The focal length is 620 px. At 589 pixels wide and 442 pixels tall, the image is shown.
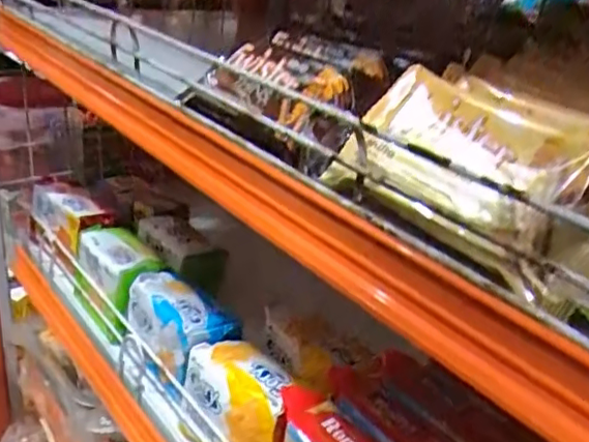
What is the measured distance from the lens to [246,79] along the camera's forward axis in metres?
0.373

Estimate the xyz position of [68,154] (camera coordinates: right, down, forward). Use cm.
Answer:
(-36.5, -10.7, 99.8)

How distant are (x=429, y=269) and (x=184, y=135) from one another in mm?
204

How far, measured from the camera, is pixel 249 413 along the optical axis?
489mm

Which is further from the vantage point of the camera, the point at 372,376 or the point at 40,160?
the point at 40,160

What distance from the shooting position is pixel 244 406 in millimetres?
494

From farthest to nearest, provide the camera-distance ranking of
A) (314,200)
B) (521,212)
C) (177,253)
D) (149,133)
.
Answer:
(177,253), (149,133), (314,200), (521,212)

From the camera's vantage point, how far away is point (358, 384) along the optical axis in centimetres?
51.5

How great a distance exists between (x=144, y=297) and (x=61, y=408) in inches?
14.41

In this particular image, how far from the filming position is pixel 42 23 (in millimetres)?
632

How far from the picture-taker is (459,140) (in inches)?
11.14

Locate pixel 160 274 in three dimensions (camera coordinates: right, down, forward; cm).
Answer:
(-14.1, 5.7, 65.4)

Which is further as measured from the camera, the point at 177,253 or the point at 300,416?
the point at 177,253

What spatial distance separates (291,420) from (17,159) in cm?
88.8

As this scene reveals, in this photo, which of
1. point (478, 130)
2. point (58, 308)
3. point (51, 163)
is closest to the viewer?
point (478, 130)

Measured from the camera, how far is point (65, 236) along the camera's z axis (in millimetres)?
792

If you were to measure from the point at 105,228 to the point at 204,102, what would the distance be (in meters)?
0.405

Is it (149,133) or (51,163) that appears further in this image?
(51,163)

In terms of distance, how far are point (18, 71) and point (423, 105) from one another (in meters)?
0.685

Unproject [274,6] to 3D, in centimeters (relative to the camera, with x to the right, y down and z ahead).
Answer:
(-3.3, -35.4, 102.1)

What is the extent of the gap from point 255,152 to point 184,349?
28.0 centimetres

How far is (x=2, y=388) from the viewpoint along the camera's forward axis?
39.66 inches

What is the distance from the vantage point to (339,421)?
444mm
